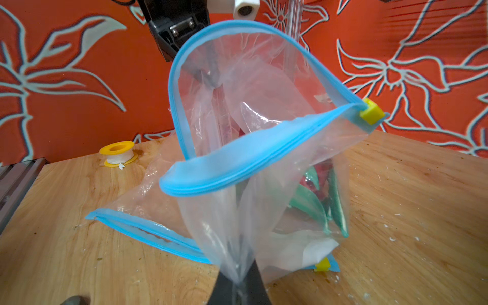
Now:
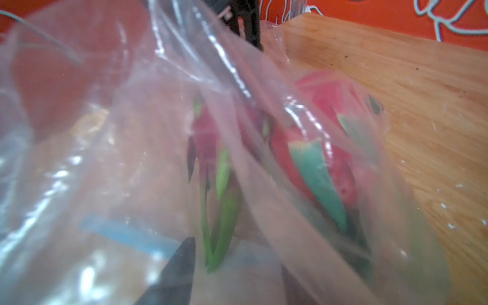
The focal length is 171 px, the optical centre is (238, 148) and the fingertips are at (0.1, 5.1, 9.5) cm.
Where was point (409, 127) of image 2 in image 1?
[361, 176]
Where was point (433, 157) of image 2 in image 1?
[378, 196]
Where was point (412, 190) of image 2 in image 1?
[362, 214]
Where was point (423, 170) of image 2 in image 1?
[371, 202]
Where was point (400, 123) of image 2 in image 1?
[355, 173]
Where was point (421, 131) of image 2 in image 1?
[370, 179]
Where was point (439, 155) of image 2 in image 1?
[382, 195]
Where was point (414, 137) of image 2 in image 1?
[364, 182]
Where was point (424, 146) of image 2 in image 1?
[372, 188]
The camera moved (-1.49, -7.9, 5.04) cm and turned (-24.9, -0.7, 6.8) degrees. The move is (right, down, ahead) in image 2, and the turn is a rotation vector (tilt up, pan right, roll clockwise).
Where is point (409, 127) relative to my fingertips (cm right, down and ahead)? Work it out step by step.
Match in image 1: (361, 176)
Lens distortion: small, but non-square pixels can throw off triangulation
Depth ≈ 22.1 cm
Right of the camera ≈ 22.1 cm
Down from the camera ≈ -2.5 cm
Offset = (right, down, depth) - fingertips = (22.1, -2.5, 22.1) - (0.1, 5.1, 9.5) = (22.0, -7.6, 12.6) cm
Would closing now pinch that exact spot? no
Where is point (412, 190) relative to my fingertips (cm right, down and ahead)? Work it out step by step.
Match in image 1: (362, 214)
Lens distortion: small
With the camera's turn undone = (362, 214) rotated by (24.9, 0.7, -6.8) degrees = (361, 123)
Parallax in y = 123 - 190 = -67 px
Pixels from centre = 123 - 148 = -25 px
Depth = (focal length · move down - pixels from centre · move ahead) / parallax = (171 · (-7.9) - (-25) · 5.04) / (-67) = (-1350.9 - (-126)) / (-67) = -1224.9 / (-67) = 18.3 cm
Right of the camera ≈ 18.7 cm
Down from the camera ≈ 4.1 cm
Offset = (right, down, depth) - fingertips = (18.7, 4.1, 18.3) - (0.1, 5.1, 9.5) = (18.6, -1.0, 8.8) cm
Would closing now pinch that exact spot? no
